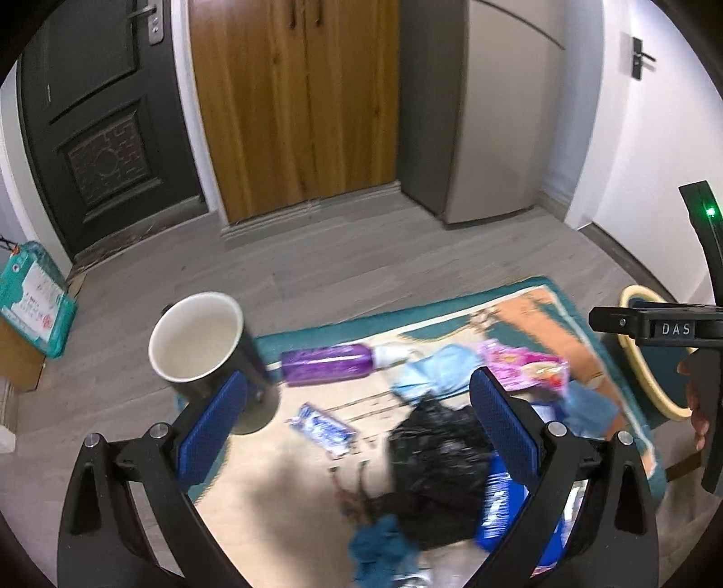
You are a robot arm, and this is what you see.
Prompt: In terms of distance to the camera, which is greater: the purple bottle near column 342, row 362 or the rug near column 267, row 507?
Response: purple bottle

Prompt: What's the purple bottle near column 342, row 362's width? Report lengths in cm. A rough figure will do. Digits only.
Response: 3

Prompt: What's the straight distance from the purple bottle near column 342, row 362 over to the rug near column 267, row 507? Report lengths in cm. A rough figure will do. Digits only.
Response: 15

